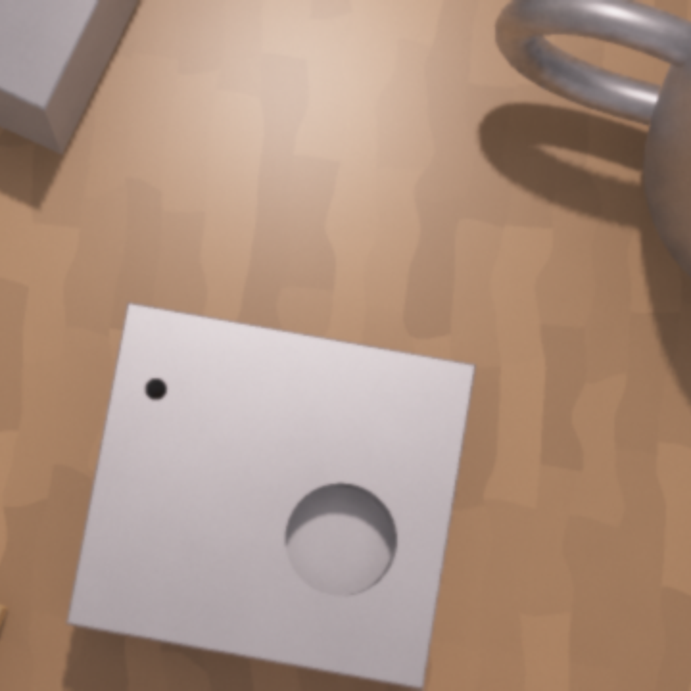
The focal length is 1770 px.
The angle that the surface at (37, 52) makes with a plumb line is 90°.
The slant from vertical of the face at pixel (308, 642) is 90°.
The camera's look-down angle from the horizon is 81°.
